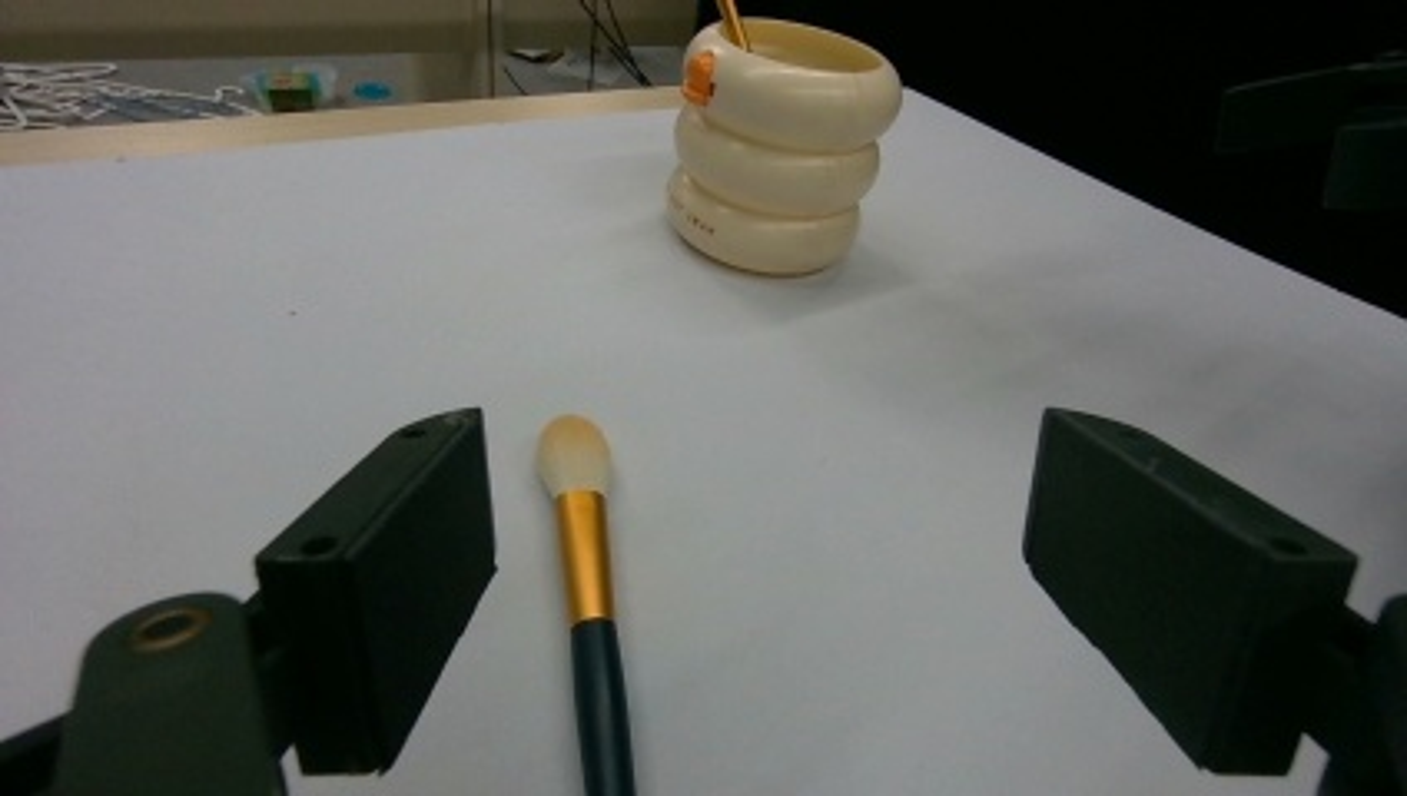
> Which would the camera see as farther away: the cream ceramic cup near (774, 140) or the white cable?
white cable
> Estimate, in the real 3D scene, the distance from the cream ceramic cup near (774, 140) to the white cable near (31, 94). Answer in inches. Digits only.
93.8
